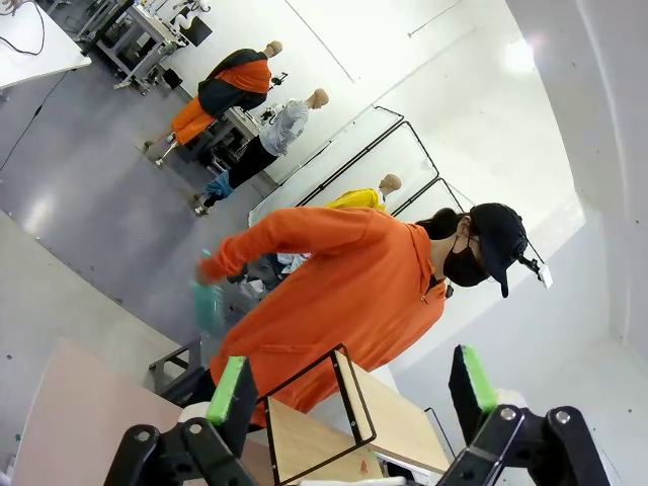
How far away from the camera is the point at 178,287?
2520mm

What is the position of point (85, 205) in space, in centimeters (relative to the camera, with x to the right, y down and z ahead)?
(-170.6, -39.3, 212.3)

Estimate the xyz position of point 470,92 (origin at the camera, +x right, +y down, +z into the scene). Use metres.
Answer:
(1.908, -2.324, 4.420)

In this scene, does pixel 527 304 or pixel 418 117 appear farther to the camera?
pixel 418 117

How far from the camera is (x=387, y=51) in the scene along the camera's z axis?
4.99m

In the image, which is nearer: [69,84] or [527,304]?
[527,304]

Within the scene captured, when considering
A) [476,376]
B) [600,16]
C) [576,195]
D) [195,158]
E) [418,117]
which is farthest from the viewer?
[418,117]

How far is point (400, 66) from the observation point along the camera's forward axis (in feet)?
16.84

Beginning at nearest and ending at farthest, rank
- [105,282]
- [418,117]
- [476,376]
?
[476,376] < [105,282] < [418,117]

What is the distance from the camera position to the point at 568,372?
2879 millimetres

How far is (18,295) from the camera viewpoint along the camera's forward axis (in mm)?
1280

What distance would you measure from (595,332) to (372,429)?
10.425 ft

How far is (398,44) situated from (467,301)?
14.919 ft

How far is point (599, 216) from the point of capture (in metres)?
2.02

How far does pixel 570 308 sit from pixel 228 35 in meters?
5.48

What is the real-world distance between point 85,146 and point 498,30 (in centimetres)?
564.5

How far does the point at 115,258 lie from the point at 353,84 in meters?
4.46

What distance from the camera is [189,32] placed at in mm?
3853

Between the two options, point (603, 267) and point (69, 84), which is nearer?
point (603, 267)

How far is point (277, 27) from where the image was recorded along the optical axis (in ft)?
15.16

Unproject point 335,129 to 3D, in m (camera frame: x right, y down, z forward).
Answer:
(0.064, -2.065, 5.442)

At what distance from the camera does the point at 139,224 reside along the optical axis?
2.56 meters

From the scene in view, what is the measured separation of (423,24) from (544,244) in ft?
14.82
